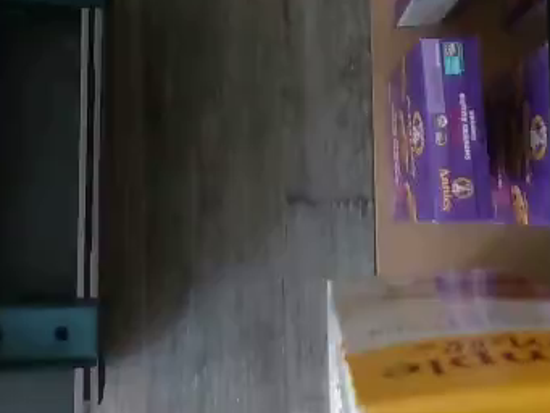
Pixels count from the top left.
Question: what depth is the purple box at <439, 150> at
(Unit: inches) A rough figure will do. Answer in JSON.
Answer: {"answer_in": 29}

